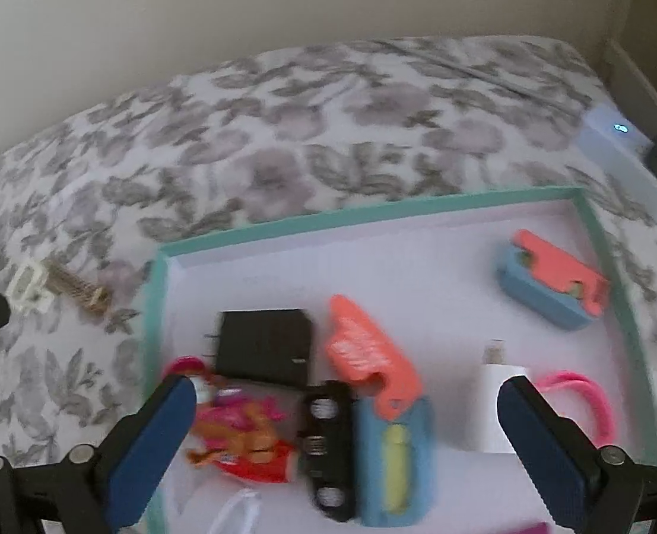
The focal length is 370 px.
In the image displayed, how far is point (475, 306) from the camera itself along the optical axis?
207 millimetres

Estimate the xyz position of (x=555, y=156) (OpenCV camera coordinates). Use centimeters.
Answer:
(18.4, -9.1, 24.7)

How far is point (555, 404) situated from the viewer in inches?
6.73

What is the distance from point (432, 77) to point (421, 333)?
0.246 m

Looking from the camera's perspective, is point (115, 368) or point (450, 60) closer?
point (115, 368)

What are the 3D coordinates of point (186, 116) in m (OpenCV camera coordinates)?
(-0.151, -0.158, 0.342)

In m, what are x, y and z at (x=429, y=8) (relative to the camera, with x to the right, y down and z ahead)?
(0.117, -0.308, 0.342)

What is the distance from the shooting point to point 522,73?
0.296 metres

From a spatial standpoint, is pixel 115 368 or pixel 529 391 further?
pixel 115 368

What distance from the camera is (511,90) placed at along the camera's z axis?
286 mm

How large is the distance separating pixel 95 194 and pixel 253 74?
8.31 inches

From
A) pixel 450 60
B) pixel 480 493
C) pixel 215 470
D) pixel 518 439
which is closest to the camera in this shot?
pixel 518 439

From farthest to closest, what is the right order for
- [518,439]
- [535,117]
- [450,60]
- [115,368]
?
[450,60] > [535,117] > [115,368] > [518,439]

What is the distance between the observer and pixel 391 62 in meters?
0.325

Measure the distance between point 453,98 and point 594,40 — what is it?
0.306 metres

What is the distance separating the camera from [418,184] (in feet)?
0.829

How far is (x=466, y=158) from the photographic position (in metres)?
0.255

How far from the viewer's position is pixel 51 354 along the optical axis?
9.76 inches

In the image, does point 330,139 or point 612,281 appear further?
point 330,139

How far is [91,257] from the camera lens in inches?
11.07

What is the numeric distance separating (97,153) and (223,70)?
177 millimetres

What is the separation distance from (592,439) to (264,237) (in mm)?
243

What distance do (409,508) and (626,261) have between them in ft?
0.725
